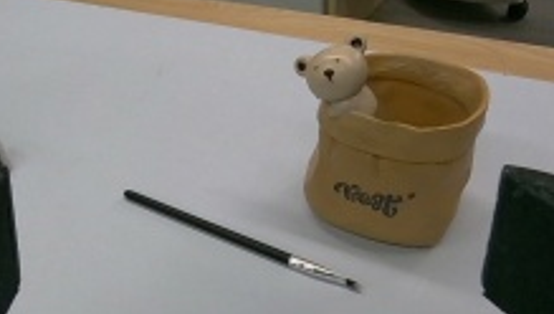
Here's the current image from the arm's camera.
Find the depth of the spot at pixel (261, 92).
(A) 28 inches (B) 10 inches (C) 17 inches (D) 46 inches
Answer:
(C) 17 inches
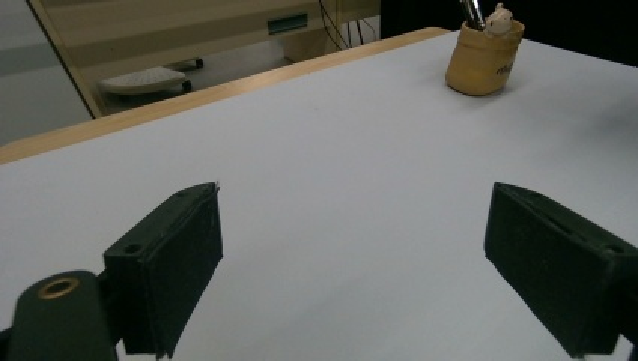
Find the depth of the spot at pixel (560, 176).
(A) 24 inches (B) 12 inches
Answer:
(B) 12 inches
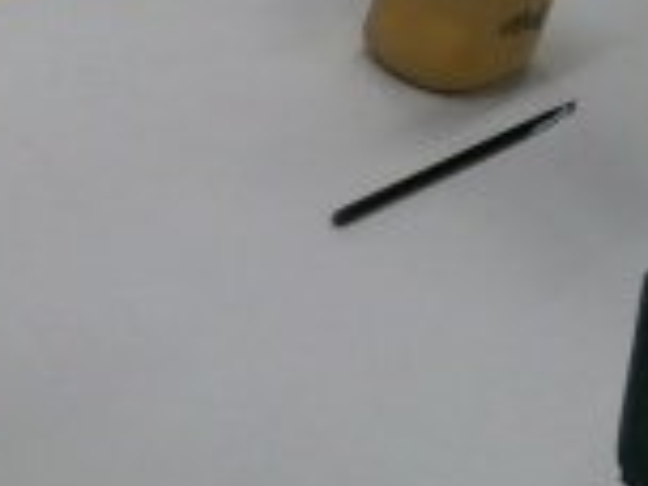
Find the depth of the spot at pixel (402, 415).
(A) 7 inches (B) 11 inches
Answer:
(B) 11 inches
